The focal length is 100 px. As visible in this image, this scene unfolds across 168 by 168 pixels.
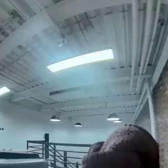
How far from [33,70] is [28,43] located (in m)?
1.003

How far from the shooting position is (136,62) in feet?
7.544

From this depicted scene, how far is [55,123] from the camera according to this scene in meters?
5.476

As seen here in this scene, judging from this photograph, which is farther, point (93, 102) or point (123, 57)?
point (93, 102)

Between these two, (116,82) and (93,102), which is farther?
(93,102)

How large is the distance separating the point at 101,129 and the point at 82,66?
3.300m

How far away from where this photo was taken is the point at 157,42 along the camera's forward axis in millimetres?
1668

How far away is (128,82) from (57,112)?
4.087 m

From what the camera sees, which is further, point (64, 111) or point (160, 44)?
point (64, 111)

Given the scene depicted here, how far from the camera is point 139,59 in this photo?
2207 mm

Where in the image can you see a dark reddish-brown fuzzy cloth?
[117,166]

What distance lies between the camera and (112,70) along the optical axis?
2699 millimetres

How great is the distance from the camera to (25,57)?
247.5cm

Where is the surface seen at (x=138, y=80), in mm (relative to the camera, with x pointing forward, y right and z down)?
(2476, 1426, -173)

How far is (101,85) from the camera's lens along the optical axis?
352.9 cm

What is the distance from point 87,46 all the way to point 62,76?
4.573 ft

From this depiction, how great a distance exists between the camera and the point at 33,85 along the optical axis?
12.320 ft

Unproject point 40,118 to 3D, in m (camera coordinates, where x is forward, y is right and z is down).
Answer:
(5.142, -2.478, 1.764)
